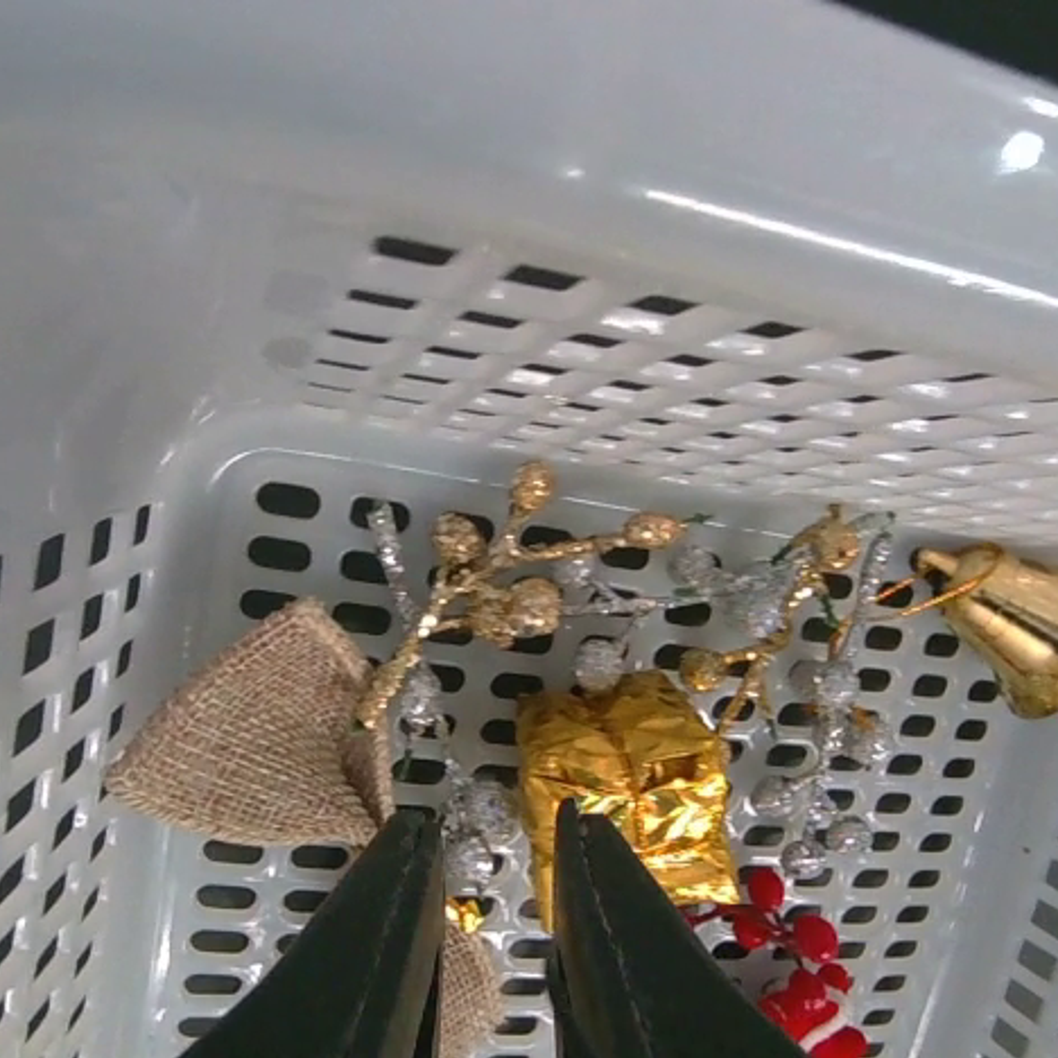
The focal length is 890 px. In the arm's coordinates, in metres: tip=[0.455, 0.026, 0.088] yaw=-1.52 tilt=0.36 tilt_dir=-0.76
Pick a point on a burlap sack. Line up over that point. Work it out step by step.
Burlap sack: pixel (256, 756)
Going straight down, the gripper lands at: (417, 681)
Error right in the picture ≈ -0.026 m
Error up in the picture ≈ -0.009 m
Picture right, in the arm's axes = (cos(yaw), sin(yaw)) = (cos(-1.52), sin(-1.52)) = (0.051, -0.999)
Picture up, in the arm's axes = (-sin(yaw), cos(yaw)) = (0.999, 0.051)
Move = error right · picture right + error up · picture up = -0.026 · (0.051, -0.999) + (-0.009) · (0.999, 0.051) = (-0.010, 0.026) m
Goal = tip + move = (0.455, 0.026) + (-0.010, 0.026) = (0.445, 0.052) m
Length of the move = √((-0.010)² + 0.026²) = 0.028 m
Already lined up (within 0.02 m)? 0.028 ≥ 0.02, so no
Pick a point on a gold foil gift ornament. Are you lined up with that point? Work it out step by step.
Gold foil gift ornament: pixel (627, 751)
Going straight down, the gripper lands at: (417, 681)
Error right in the picture ≈ 0.033 m
Error up in the picture ≈ -0.011 m
Picture right, in the arm's axes = (cos(yaw), sin(yaw)) = (cos(-1.52), sin(-1.52)) = (0.051, -0.999)
Picture up, in the arm's axes = (-sin(yaw), cos(yaw)) = (0.999, 0.051)
Move = error right · picture right + error up · picture up = 0.033 · (0.051, -0.999) + (-0.011) · (0.999, 0.051) = (-0.009, -0.034) m
Goal = tip + move = (0.455, 0.026) + (-0.009, -0.034) = (0.446, -0.008) m
Length of the move = √((-0.009)² + (-0.034)²) = 0.035 m
Lined up (within 0.02 m)? 0.035 ≥ 0.02, so no
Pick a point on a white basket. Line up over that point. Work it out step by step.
White basket: pixel (35, 532)
Going straight down, the gripper lands at: (417, 681)
Error right in the picture ≈ -0.047 m
Error up in the picture ≈ 0.033 m
Picture right, in the arm's axes = (cos(yaw), sin(yaw)) = (cos(-1.52), sin(-1.52)) = (0.051, -0.999)
Picture up, in the arm's axes = (-sin(yaw), cos(yaw)) = (0.999, 0.051)
Move = error right · picture right + error up · picture up = -0.047 · (0.051, -0.999) + 0.033 · (0.999, 0.051) = (0.031, 0.049) m
Goal = tip + move = (0.455, 0.026) + (0.031, 0.049) = (0.486, 0.075) m
Length of the move = √(0.031² + 0.049²) = 0.058 m
Already lined up (within 0.02 m)? 0.058 ≥ 0.02, so no
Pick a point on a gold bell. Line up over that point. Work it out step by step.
Gold bell: pixel (1050, 627)
Going straight down, the gripper lands at: (417, 681)
Error right in the picture ≈ 0.122 m
Error up in the picture ≈ 0.003 m
Picture right, in the arm's axes = (cos(yaw), sin(yaw)) = (cos(-1.52), sin(-1.52)) = (0.051, -0.999)
Picture up, in the arm's axes = (-sin(yaw), cos(yaw)) = (0.999, 0.051)
Move = error right · picture right + error up · picture up = 0.122 · (0.051, -0.999) + 0.003 · (0.999, 0.051) = (0.009, -0.122) m
Goal = tip + move = (0.455, 0.026) + (0.009, -0.122) = (0.464, -0.096) m
Length of the move = √(0.009² + (-0.122)²) = 0.122 m
Already lined up (within 0.02 m)? 0.122 ≥ 0.02, so no
